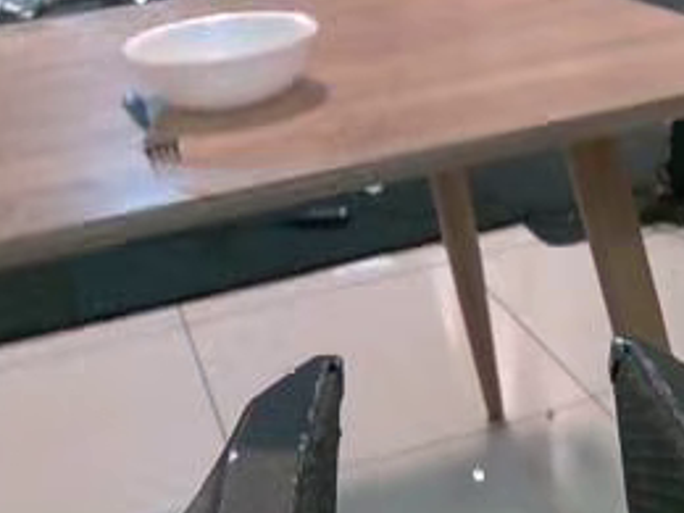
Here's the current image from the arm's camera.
Depth to the fork located at column 153, row 130, please.
=> 31 in
Given 20 in, is pixel column 474, row 35 nearer the camera than that? Return a boolean.
=> False
Is pixel column 298, row 185 more in the foreground than pixel column 414, row 32? Return a boolean.
=> True
does the camera sit more than 30 in from pixel column 85, row 46
Return a boolean.
=> True
How far is the fork located at column 153, row 130 from pixel column 414, row 32?
=> 10 in
